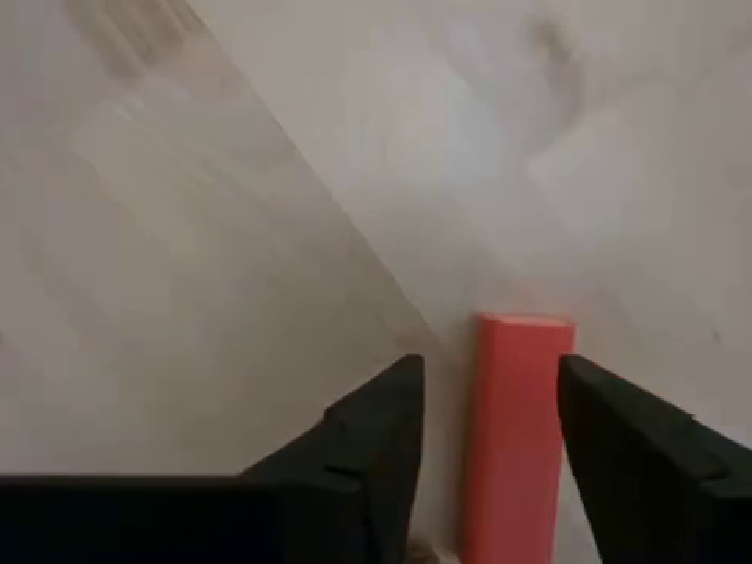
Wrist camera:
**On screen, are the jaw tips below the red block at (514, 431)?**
no

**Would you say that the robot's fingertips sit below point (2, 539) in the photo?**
no

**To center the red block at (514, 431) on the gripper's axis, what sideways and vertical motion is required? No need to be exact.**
right 1cm, down 3cm

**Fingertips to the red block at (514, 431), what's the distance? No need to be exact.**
3cm

